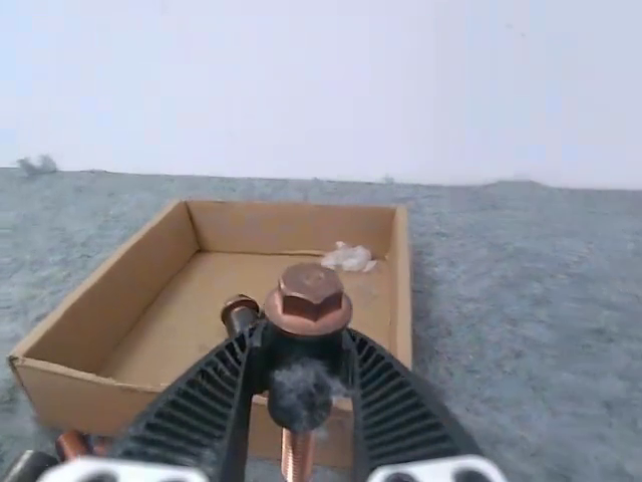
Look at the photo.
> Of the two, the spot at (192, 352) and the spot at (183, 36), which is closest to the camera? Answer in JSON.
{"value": "spot at (192, 352)"}
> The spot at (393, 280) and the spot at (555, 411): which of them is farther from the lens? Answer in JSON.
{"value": "spot at (393, 280)"}
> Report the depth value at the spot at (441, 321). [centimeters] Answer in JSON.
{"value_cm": 25.1}
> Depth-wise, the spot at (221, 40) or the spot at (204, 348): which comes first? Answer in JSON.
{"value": "spot at (204, 348)"}
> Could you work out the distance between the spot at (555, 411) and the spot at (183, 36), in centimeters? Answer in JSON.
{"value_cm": 36.6}
